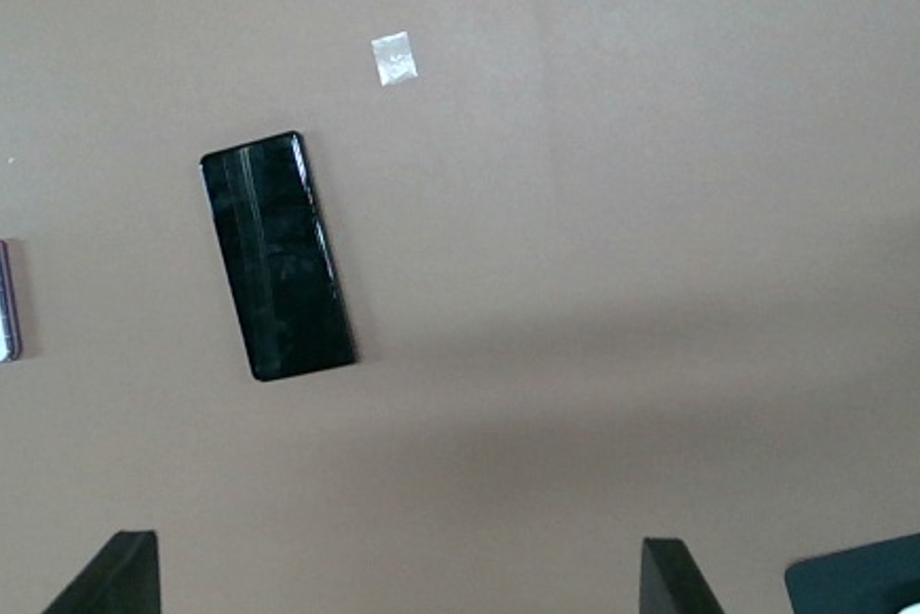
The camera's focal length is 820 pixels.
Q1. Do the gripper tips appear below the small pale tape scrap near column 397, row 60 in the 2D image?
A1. Yes

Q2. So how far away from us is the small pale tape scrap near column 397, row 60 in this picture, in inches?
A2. Roughly 20.5 inches

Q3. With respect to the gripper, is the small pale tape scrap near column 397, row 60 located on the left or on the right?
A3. Left

